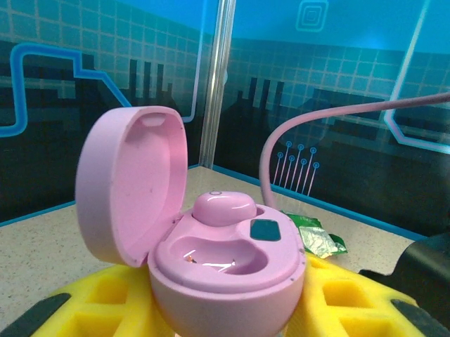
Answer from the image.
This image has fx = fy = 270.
The glossy pink earbud at [223, 208] to the open pink pebble-shaped charging case at [225, 281], how far, in centimeters? A rough figure will do. Digits only.
3
Let me know the length of the glossy pink earbud. Answer in centimeters. A rough figure will do. Digits only.
2
Which is further into the scene, the glossy pink earbud or the open pink pebble-shaped charging case?
glossy pink earbud
